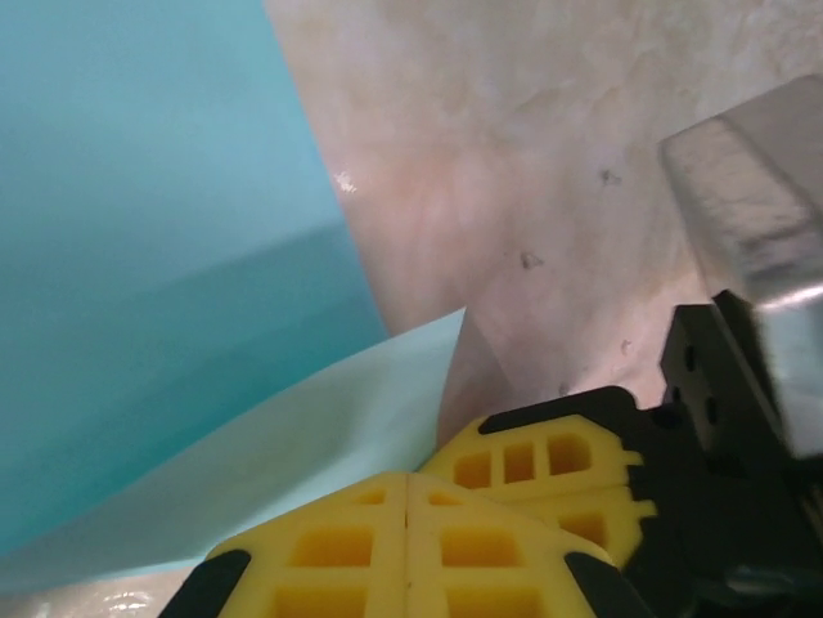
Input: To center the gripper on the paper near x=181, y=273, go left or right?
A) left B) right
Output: A
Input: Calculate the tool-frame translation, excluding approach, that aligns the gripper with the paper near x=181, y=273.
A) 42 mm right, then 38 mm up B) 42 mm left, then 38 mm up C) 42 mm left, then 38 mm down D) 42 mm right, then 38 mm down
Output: B
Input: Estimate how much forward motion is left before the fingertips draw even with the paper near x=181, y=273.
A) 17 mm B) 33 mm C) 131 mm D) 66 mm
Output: A
